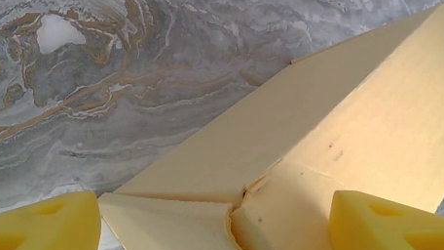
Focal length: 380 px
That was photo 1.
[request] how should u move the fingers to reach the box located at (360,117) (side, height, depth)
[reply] Right by 0.045 metres, up by 0.008 metres, forward by 0.030 metres
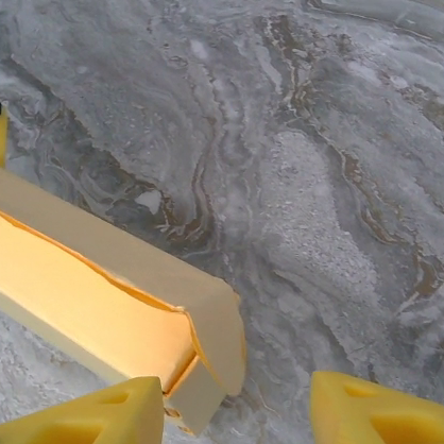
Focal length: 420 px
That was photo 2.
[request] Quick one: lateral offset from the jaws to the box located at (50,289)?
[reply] Left by 0.061 metres
